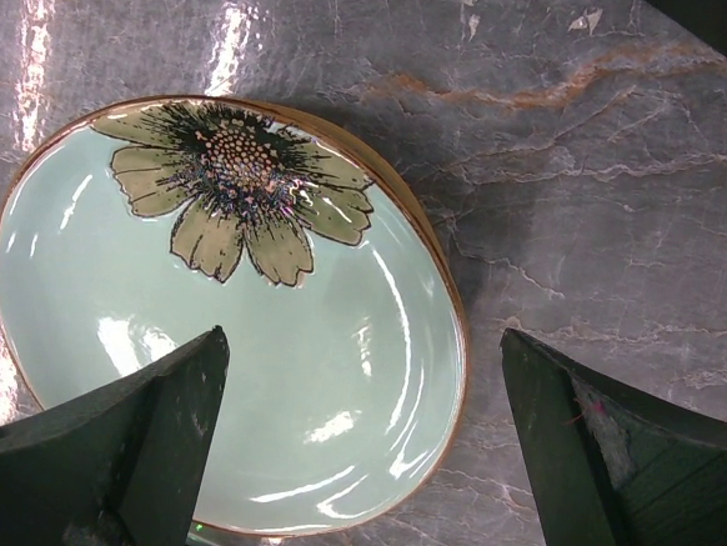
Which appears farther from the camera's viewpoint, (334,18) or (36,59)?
(36,59)

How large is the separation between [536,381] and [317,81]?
0.135 metres

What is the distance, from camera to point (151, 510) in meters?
0.099

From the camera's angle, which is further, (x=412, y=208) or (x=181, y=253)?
(x=181, y=253)

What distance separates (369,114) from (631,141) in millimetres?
97

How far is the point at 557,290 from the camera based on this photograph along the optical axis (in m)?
0.201

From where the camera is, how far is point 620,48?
16.6 cm

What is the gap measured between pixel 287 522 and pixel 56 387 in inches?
4.82

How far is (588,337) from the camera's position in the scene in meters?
0.206

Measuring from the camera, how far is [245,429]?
227mm

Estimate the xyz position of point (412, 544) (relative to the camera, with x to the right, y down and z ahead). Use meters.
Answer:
(0.027, 0.149, 0.266)

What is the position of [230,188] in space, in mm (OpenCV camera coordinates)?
(-50, -32, 183)

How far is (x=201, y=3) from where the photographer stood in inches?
7.22

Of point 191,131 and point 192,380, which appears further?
point 191,131

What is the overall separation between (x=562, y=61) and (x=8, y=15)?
217 millimetres

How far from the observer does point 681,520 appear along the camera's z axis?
2.54 inches

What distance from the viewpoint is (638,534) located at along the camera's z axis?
0.245ft
